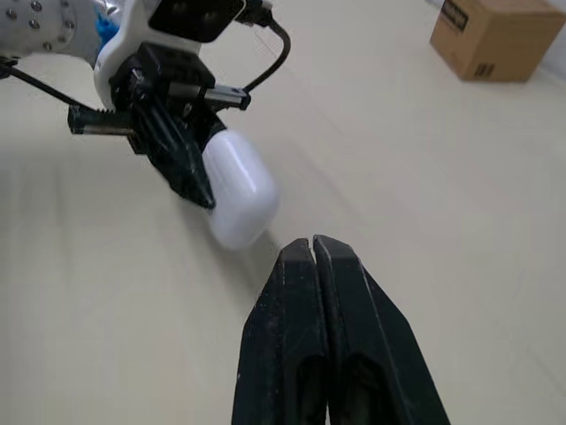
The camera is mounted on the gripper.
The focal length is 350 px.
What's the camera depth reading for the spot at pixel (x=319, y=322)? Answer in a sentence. In this image, the depth of the spot at pixel (x=319, y=322) is roughly 6.2 centimetres.
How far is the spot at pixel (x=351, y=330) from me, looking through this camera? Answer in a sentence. Along the camera's viewing axis, the spot at pixel (x=351, y=330) is 6.1 centimetres out.
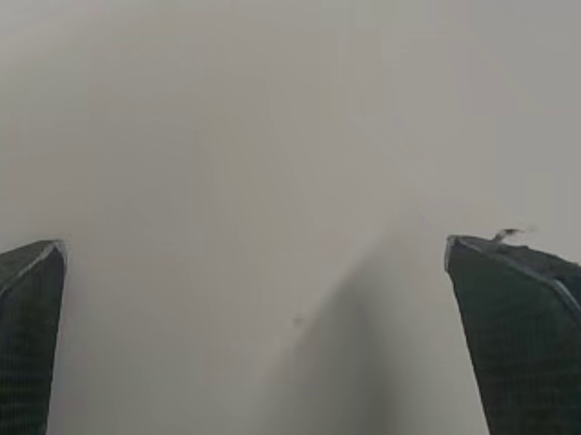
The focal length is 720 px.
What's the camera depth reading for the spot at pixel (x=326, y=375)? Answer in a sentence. In this image, the depth of the spot at pixel (x=326, y=375) is roughly 11.0 centimetres.
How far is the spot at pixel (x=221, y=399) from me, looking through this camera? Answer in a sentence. Along the camera's viewing axis, the spot at pixel (x=221, y=399) is 10.2 centimetres out.
